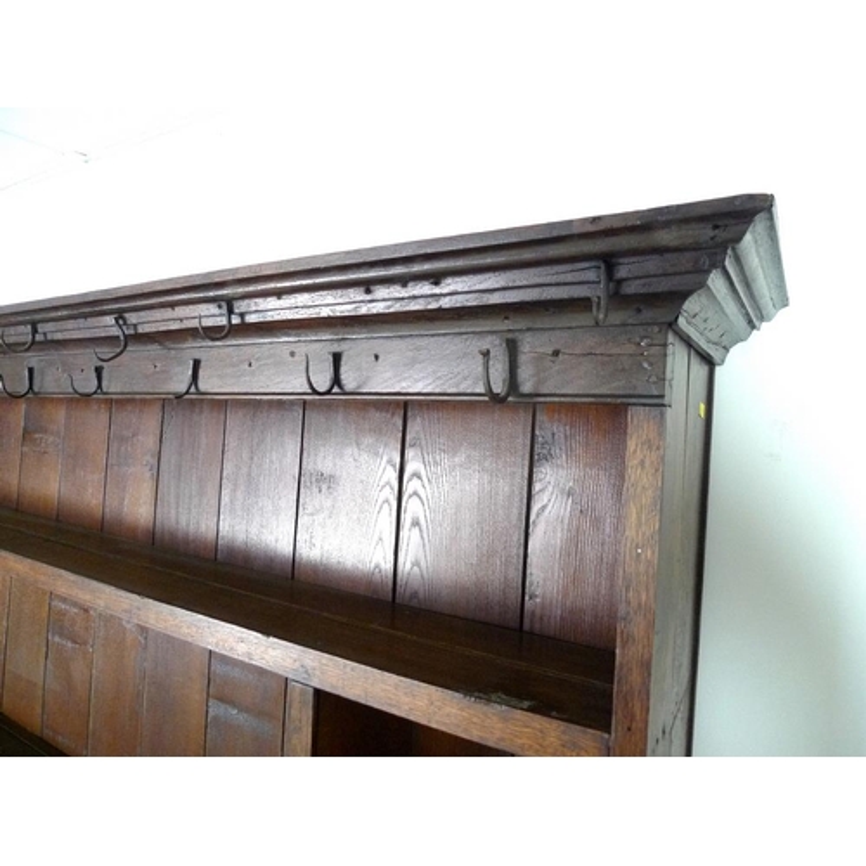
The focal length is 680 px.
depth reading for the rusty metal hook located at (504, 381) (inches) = 25.4
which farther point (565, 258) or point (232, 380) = point (232, 380)
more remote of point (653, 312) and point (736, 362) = point (736, 362)
